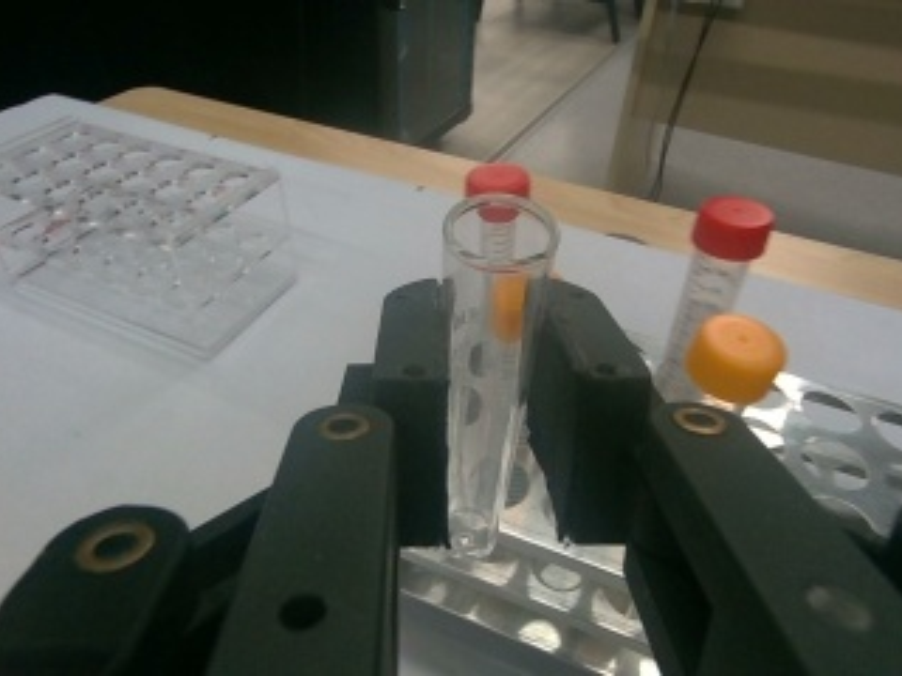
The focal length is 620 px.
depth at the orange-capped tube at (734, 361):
6 inches
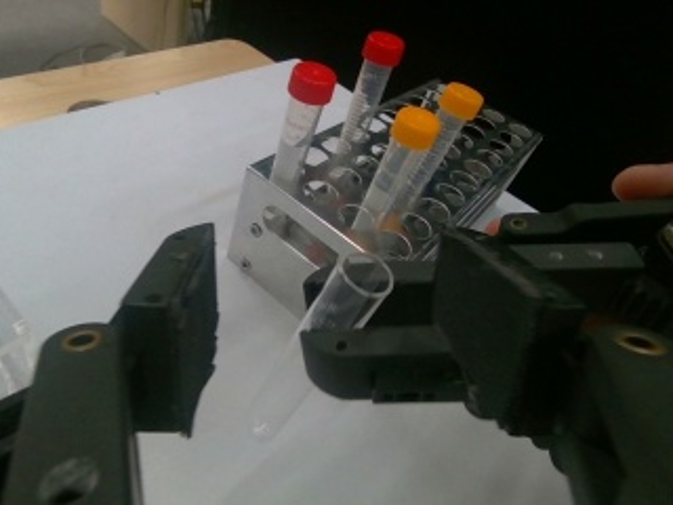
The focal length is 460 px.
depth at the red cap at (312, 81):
8 inches
